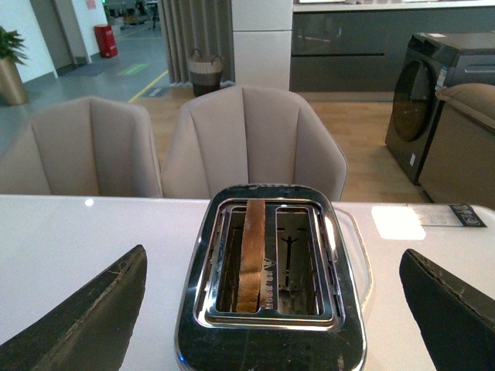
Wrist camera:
Check: the chrome toaster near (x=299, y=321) lies to the left of the end effector? Answer: No
Are you pointing at the bread closely enough that the miss is under 0.048 metres? Answer: No
How far vertically does the chrome toaster sit from the gripper's forward line, in the gripper's own frame? Round it. Answer: 0.14 metres down
Would the gripper still be short of the chrome toaster after advancing 0.04 metres in the direction it points? Answer: Yes
Would the gripper still be short of the bread after advancing 0.09 metres in the direction it points? Answer: Yes
